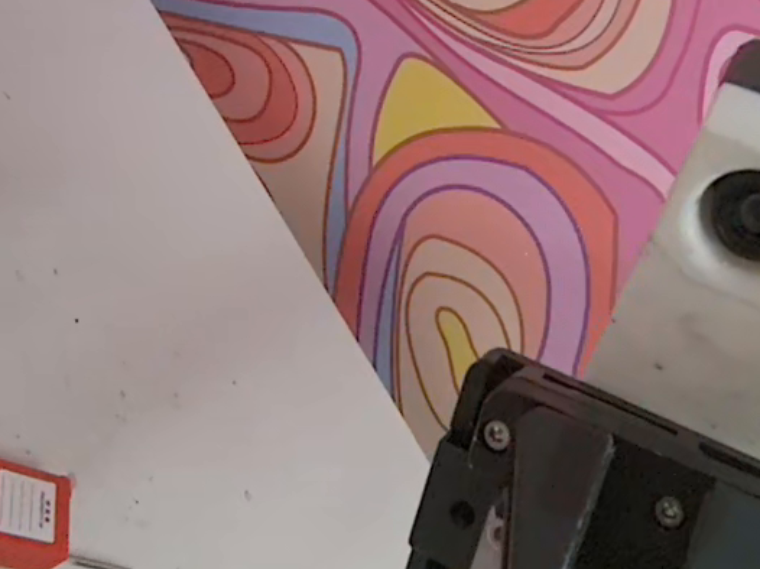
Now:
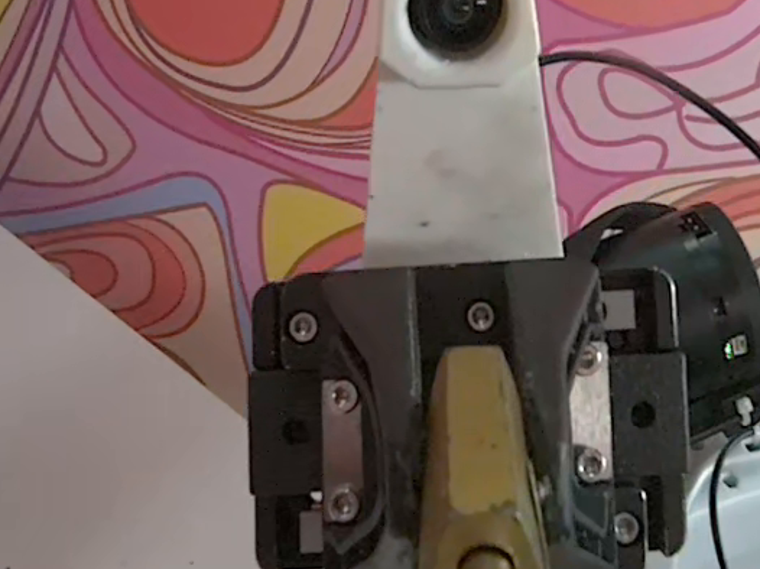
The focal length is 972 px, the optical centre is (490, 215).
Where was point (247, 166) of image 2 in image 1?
[393, 30]
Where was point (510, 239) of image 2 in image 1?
moved
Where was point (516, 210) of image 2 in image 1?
moved
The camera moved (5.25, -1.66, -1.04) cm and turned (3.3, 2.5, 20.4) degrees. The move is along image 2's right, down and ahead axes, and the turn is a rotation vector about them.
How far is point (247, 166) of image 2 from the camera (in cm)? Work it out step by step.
In image 1: (393, 30)
Lens distortion: small, but non-square pixels can throw off triangulation
Depth ≈ 81.1 cm
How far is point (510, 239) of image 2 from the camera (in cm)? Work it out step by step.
In image 1: it moved, so can't triangulate
Depth ≈ 23.6 cm
